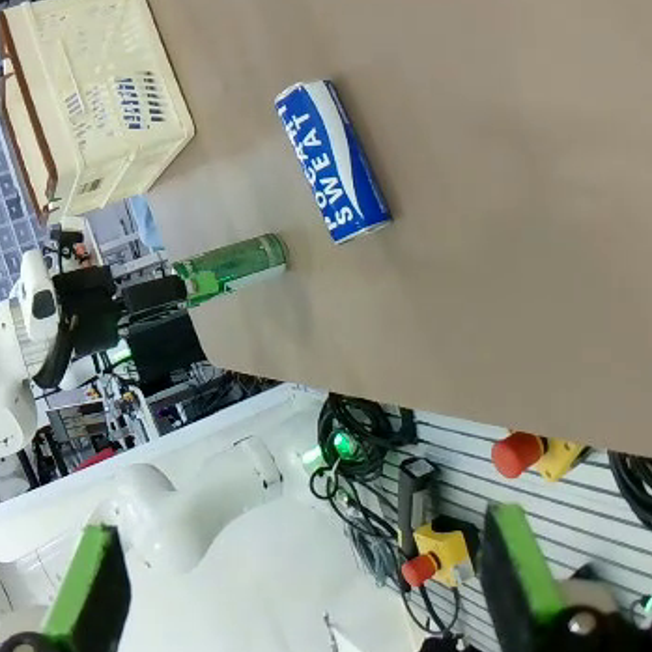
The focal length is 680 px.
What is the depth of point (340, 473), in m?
1.010
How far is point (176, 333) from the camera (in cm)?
290.2
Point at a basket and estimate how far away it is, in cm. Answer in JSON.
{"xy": [96, 88], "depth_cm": 79.3}
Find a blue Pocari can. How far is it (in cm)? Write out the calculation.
Location: (329, 148)
Endpoints: (300, 82), (363, 232)
Size in the image = sqrt((363 - 300)^2 + (232 - 82)^2) = 163 px
True size ≈ 12.9 cm
Distance from the camera = focal length * true size / size in the image = 680 * 12.9 / 163 = 53.8 cm
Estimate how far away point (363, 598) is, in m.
1.191
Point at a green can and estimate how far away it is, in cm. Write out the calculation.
Location: (217, 273)
Endpoints: (187, 283), (284, 248)
Size in the image = sqrt((284 - 187)^2 + (283 - 248)^2) = 103 px
True size ≈ 11.4 cm
Distance from the camera = focal length * true size / size in the image = 680 * 11.4 / 103 = 75.3 cm
